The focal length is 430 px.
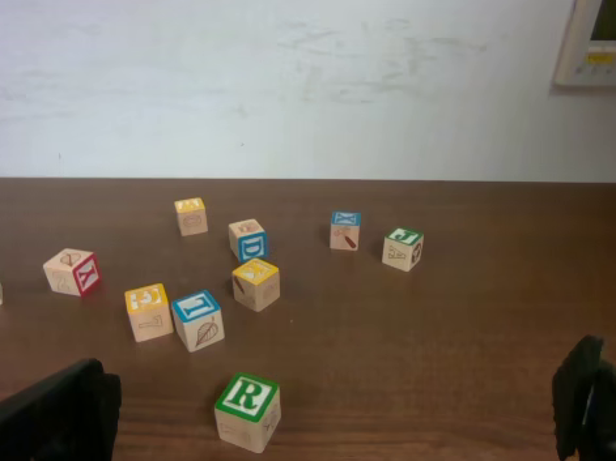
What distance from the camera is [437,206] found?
55.6cm

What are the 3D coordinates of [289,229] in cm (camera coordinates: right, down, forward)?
(-2.1, -0.2, 50.0)

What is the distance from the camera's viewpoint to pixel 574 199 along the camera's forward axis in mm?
579

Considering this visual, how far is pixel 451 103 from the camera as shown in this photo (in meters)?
0.57

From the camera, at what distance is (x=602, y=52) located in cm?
53.1

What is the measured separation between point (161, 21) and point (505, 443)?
22.10 inches

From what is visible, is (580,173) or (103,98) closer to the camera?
(103,98)

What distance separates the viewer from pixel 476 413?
0.28 metres

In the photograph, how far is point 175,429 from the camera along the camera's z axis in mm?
273

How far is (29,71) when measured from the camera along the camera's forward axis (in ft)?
1.81

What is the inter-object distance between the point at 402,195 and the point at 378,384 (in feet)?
1.09

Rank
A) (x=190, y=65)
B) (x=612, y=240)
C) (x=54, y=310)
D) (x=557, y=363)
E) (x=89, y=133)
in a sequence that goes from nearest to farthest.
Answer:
(x=557, y=363)
(x=54, y=310)
(x=612, y=240)
(x=190, y=65)
(x=89, y=133)

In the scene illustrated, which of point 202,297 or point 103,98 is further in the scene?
point 103,98

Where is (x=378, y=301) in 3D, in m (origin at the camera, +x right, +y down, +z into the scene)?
(0.065, 0.064, 0.387)

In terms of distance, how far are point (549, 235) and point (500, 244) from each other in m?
0.07

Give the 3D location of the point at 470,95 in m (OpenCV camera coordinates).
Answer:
(0.219, -0.182, 0.568)

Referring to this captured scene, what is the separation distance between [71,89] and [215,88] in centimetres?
19.1

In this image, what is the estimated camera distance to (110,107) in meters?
0.58

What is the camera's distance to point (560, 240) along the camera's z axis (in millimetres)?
480

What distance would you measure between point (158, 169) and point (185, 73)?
0.477 feet

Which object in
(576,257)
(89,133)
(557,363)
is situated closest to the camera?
(557,363)

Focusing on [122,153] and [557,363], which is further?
[122,153]

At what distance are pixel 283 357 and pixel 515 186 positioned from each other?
0.47 metres
